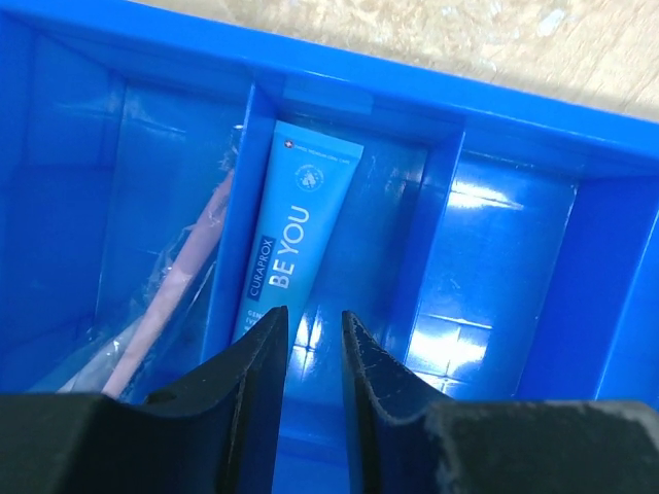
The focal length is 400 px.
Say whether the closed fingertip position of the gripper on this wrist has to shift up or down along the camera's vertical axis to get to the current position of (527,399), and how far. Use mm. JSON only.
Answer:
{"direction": "down", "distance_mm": 56}

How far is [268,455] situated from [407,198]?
146 millimetres

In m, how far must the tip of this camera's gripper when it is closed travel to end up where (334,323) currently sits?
0.08

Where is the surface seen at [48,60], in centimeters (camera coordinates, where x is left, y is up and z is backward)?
(10.9, 7.2, -15.0)

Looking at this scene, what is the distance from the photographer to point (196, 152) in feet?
0.69

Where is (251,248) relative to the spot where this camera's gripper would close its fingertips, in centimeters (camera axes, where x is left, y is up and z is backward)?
(3.4, 2.5, -5.3)

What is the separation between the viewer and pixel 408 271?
19.8 cm

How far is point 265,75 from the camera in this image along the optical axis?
0.466 feet

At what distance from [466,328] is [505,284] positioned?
0.03 metres

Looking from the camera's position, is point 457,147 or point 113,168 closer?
point 457,147

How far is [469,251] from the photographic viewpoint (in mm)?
216

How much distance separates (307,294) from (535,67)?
167 mm

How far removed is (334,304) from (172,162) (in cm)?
11.5

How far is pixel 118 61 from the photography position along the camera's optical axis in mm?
168

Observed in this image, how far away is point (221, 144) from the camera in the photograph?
8.29 inches

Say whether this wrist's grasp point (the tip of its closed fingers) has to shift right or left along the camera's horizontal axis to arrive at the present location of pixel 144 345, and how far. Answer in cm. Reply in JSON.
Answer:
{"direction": "left", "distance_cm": 7.5}

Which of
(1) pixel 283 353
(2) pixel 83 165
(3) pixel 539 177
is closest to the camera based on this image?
(1) pixel 283 353

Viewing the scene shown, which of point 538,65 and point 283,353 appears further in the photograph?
point 538,65

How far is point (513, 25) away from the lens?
0.20 m

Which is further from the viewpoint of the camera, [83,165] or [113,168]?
[113,168]

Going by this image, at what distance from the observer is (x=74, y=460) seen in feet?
0.11

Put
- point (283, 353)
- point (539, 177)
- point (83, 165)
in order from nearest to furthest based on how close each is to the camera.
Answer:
1. point (283, 353)
2. point (83, 165)
3. point (539, 177)

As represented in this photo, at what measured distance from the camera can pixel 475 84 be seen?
0.423 ft

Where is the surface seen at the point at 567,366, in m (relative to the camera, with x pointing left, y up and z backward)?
(-0.110, -0.055, -0.188)

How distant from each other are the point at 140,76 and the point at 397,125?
12.7 centimetres

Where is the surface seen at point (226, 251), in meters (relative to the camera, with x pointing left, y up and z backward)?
(0.045, -0.001, -0.166)

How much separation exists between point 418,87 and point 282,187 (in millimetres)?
88
